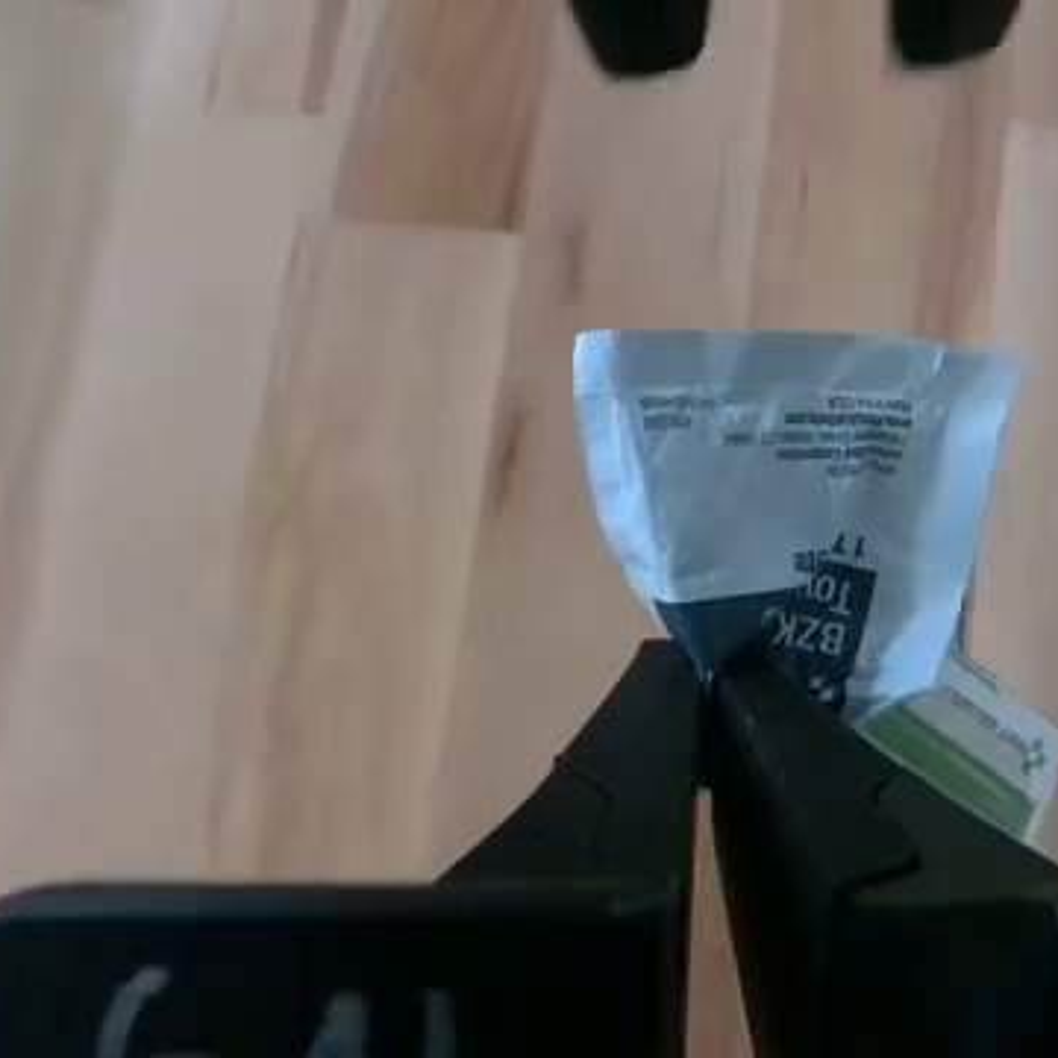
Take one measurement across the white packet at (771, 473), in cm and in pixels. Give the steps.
Actual size ≈ 3.3 cm
Edges: (733, 650), (802, 334)
Size in the image = sqrt((802 - 733)^2 + (650 - 334)^2) = 323 px
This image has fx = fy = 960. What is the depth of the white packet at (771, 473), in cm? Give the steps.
Depth = focal length * actual size / size in the image = 960 * 3.3 / 323 = 9.8 cm
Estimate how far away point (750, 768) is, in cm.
8.1
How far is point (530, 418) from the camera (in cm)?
17.3
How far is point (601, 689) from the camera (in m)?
0.164
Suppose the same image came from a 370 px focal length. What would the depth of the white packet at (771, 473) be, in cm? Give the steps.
Depth = focal length * actual size / size in the image = 370 * 3.3 / 323 = 3.8 cm
